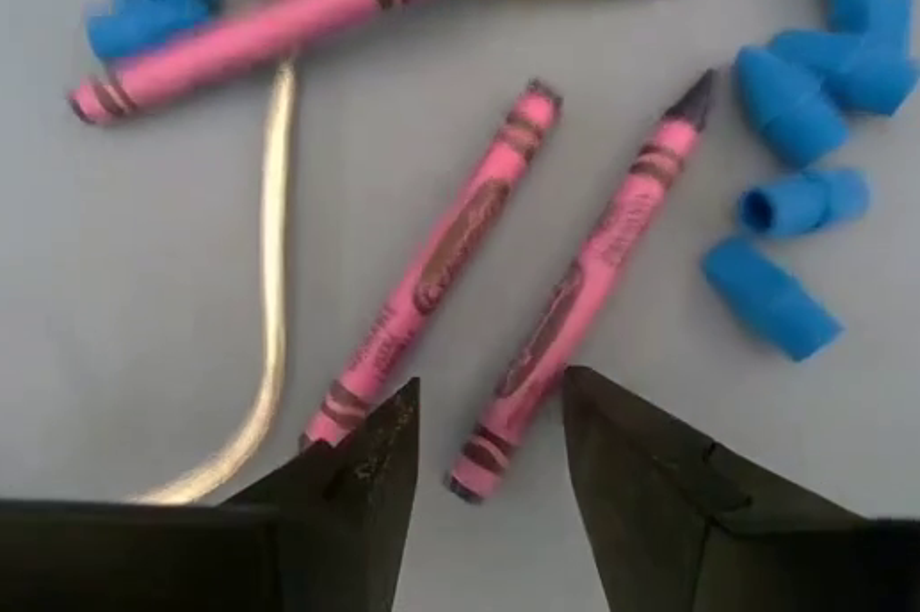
Were the photo printed and hung upside down on a wall, which of the pink-purple crayon near (257, 36) or the pink crayon near (525, 386) would be seen nearer the ceiling? The pink crayon
Is a rightward move in the image the correct choice for getting from the pink crayon near (525, 386) to the pink-purple crayon near (257, 36)? No
If the pink-purple crayon near (257, 36) were pushed a little toward the right edge of the frame, would it get farther from the centre? No
